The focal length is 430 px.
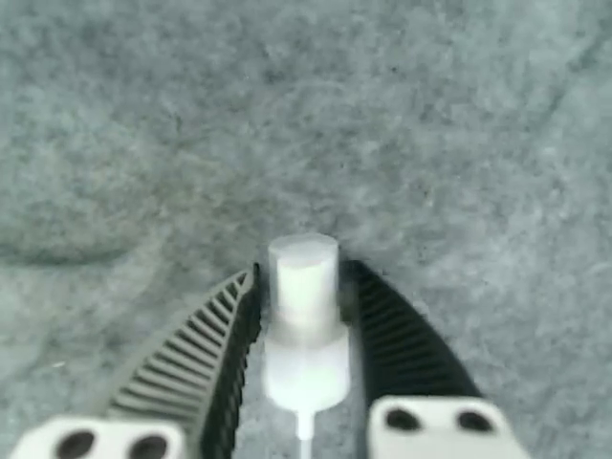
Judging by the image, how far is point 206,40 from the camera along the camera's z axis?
100 mm

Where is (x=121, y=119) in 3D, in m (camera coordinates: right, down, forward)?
(-0.044, -0.028, 0.104)

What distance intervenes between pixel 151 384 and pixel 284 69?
77 millimetres

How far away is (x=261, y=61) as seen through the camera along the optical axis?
0.10 m

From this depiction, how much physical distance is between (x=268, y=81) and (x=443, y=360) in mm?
76

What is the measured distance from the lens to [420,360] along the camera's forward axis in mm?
96

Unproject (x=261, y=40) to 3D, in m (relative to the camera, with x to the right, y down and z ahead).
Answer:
(-0.010, -0.045, 0.101)

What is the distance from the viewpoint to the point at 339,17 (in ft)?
0.33

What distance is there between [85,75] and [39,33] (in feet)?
0.04

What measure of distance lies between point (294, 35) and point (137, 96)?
4.0 centimetres

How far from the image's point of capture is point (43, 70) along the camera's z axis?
0.10m

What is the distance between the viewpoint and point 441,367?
0.09 m

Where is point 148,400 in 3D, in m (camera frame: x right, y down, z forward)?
(-0.030, 0.033, 0.085)

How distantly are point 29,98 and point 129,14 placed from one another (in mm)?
31

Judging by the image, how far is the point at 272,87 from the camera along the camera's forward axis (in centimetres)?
10.4

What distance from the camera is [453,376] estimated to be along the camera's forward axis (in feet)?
0.30

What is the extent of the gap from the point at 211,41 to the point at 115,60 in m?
0.02

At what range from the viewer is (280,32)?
10.0cm
